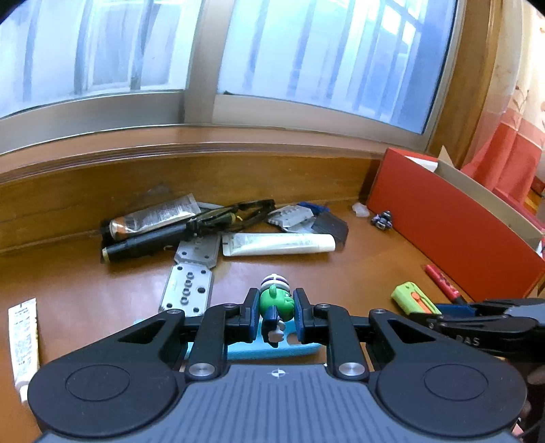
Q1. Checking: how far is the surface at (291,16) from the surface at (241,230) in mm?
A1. 488

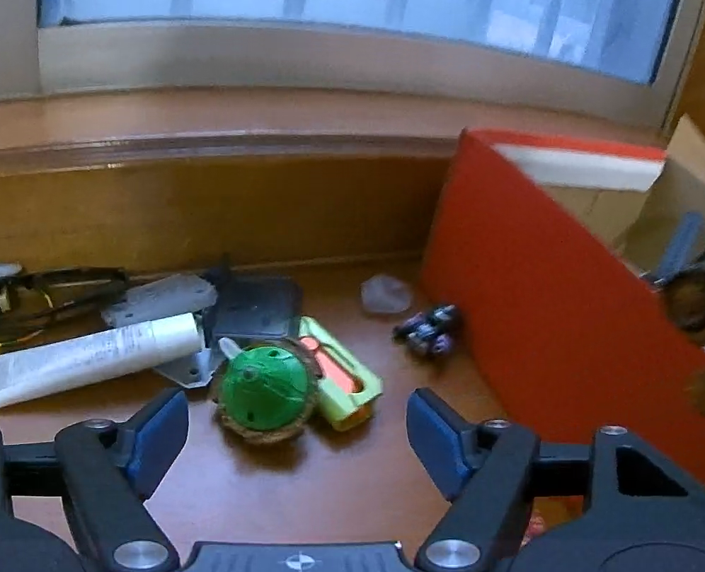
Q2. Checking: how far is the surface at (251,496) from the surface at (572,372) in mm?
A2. 167

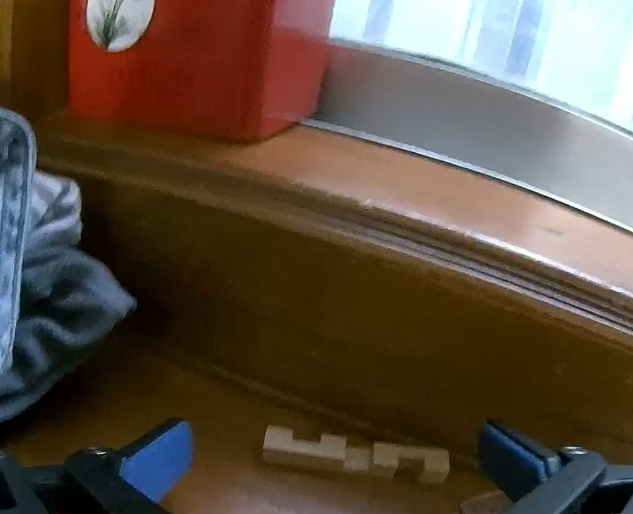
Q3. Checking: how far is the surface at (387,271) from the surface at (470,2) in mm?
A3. 280

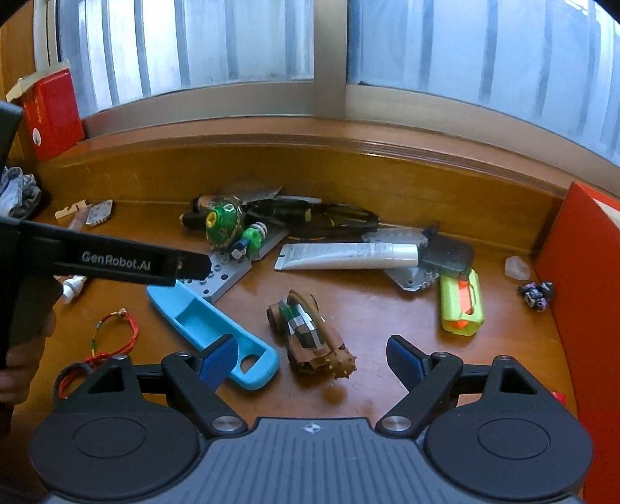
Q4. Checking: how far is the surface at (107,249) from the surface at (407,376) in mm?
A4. 139

